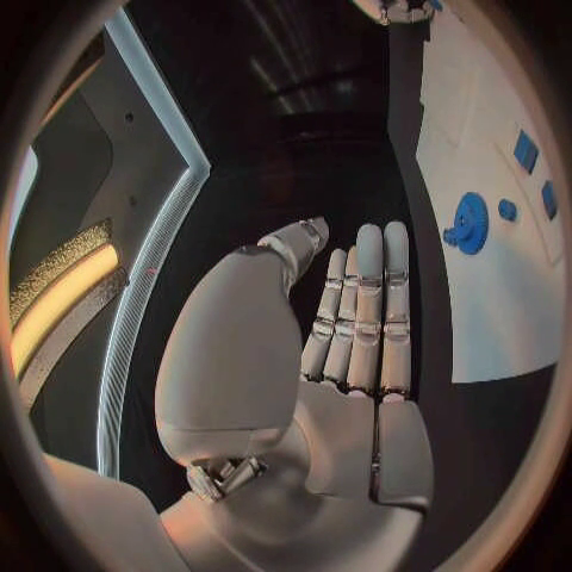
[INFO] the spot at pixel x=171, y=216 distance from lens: 114.4 cm.
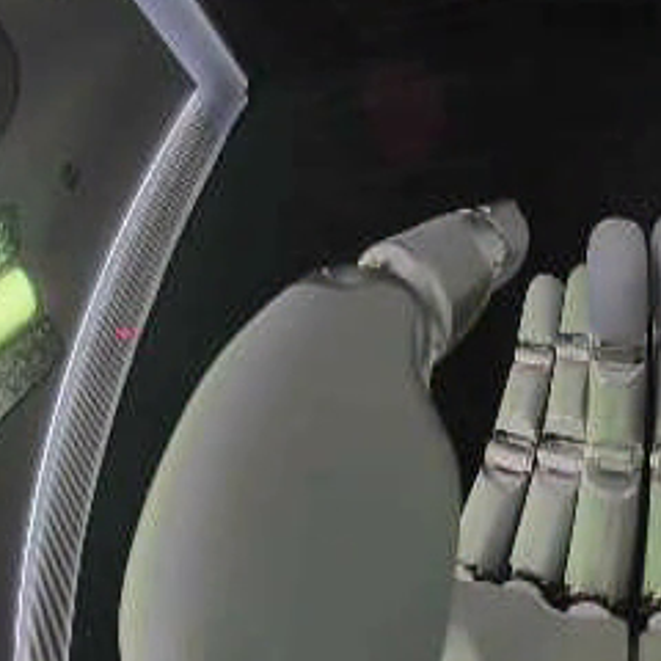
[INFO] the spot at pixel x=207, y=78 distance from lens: 149.1 cm.
